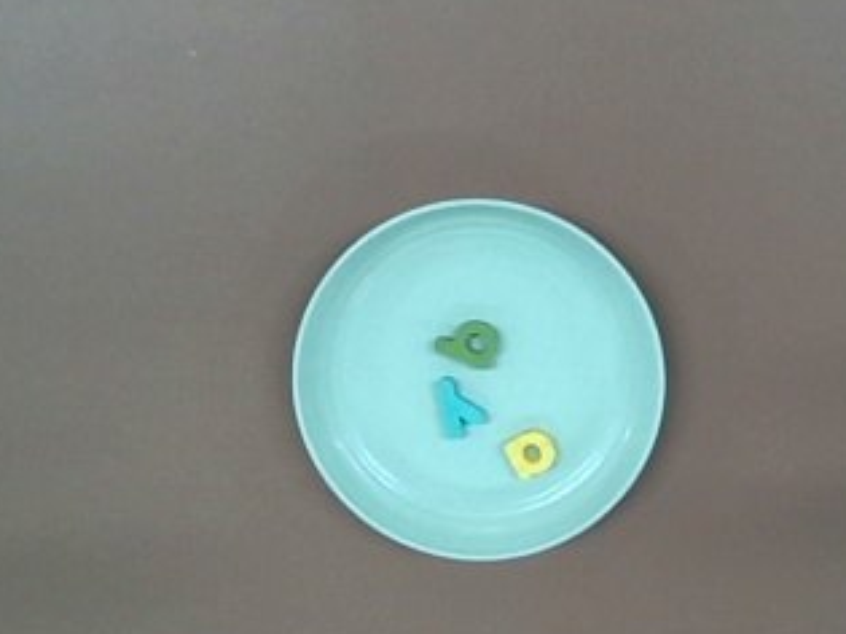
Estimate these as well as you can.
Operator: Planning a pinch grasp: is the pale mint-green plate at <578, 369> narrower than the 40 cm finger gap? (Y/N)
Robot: Y
